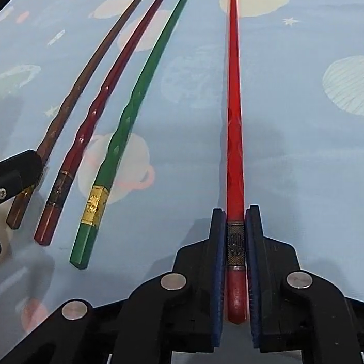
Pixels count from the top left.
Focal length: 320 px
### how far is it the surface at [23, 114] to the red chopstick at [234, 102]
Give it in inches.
around 6in

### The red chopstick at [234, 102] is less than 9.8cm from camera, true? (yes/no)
no

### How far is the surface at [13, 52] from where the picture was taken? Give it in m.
around 0.27m

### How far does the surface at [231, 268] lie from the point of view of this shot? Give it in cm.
around 11cm

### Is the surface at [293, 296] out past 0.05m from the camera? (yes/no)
yes

